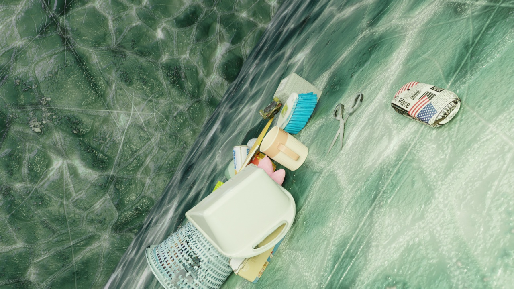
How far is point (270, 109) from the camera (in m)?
1.110
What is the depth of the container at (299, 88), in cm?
116.3
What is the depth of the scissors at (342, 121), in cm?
89.9
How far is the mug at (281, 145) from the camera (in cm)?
98.1
